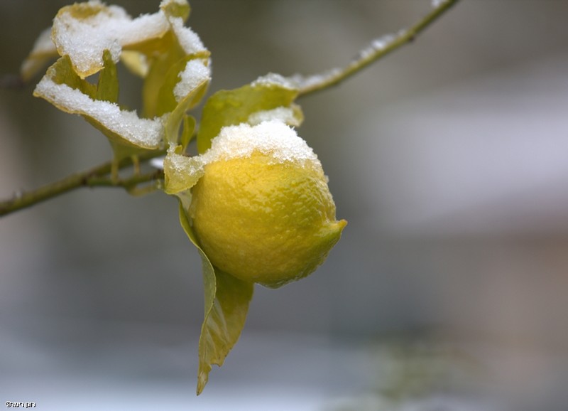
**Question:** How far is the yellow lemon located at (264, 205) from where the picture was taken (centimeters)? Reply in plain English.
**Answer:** The depth of the yellow lemon located at (264, 205) is 34.2 cm.

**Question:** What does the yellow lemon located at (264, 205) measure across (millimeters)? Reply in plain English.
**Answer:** The width of the yellow lemon located at (264, 205) is 66 mm.

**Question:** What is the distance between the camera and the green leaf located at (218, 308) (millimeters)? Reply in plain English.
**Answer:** The depth of the green leaf located at (218, 308) is 365 mm.

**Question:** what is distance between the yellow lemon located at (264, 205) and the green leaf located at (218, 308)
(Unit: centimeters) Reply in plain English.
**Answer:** The 3D distance between the yellow lemon located at (264, 205) and the green leaf located at (218, 308) comes to 5.3 cm.

